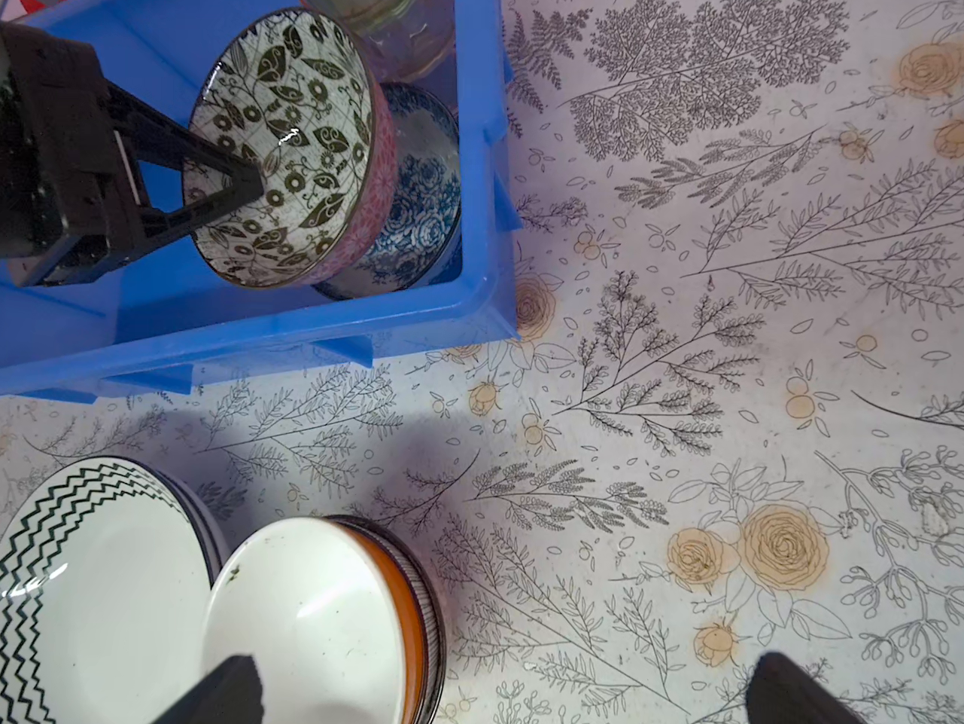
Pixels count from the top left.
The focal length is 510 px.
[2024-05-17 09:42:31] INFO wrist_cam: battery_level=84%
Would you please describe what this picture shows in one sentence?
A black gripper reaches into a blue plastic bin holding patterned bowls, while more bowls sit nearby on a white tablecloth printed with plants and orange flowers.
Tell me the sideways offset of the blue floral bowl seen at (427, 191) relative to the end effector.
Left by 0.044 m.
Does the blue bin seen at (228, 340) lie left or right of the jaws?
Left.
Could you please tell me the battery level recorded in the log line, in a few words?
84%
Tool tip moves 0.2 m along its heading. Still short of the leaf-patterned bowl seen at (284, 144) afterwards? Write 1 for yes and 0 for no.
1
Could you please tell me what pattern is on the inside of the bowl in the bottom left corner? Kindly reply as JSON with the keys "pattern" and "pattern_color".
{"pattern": "zigzag lines", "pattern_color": "dark"}
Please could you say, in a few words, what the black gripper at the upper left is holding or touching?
A bowl with a leaf pattern inside
how do i move the hand so it points straight at the leaf-patterned bowl seen at (284, 144), left/right and up/down
Left by 0.115 m, up by 0.078 m.
